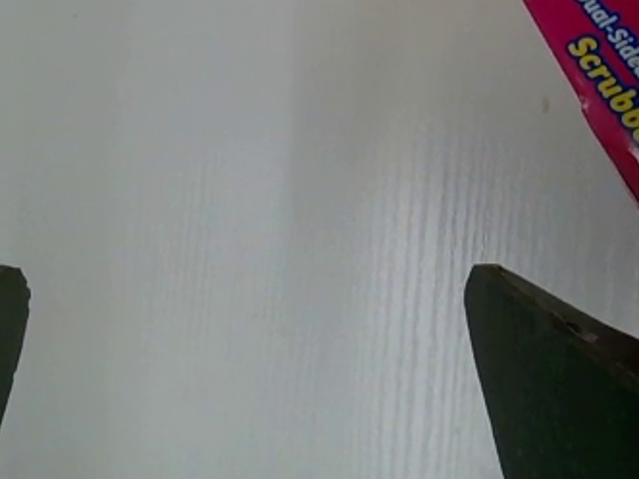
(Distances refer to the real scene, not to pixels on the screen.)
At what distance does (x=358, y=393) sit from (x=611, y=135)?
0.127 m

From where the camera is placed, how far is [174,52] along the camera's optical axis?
0.967ft

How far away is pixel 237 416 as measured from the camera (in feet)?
0.924

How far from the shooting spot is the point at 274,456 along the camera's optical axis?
27.1 centimetres

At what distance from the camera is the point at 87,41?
33.4 cm

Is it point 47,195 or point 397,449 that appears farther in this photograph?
point 47,195

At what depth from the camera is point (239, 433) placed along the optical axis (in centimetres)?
28.1

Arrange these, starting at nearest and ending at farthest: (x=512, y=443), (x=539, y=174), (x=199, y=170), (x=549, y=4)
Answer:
(x=512, y=443), (x=549, y=4), (x=539, y=174), (x=199, y=170)

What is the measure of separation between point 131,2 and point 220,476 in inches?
7.71

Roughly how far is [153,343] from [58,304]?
0.247 ft

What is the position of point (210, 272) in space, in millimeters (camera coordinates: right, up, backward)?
(-42, -12, -287)

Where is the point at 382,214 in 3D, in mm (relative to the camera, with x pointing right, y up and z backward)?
(19, 8, -234)

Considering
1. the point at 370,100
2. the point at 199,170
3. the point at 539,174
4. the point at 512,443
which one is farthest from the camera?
the point at 199,170

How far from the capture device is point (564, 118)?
0.196 m

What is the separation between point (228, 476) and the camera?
0.287m

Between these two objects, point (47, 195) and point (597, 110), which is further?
point (47, 195)

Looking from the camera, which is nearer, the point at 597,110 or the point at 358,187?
the point at 597,110

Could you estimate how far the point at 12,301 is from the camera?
13.9 centimetres

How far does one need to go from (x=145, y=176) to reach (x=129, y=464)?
0.125m

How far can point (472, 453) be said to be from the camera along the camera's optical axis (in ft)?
0.721

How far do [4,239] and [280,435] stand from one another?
0.687 ft

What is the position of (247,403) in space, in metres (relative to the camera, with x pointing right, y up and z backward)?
(-0.027, -0.059, -0.278)

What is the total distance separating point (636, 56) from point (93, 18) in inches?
10.07
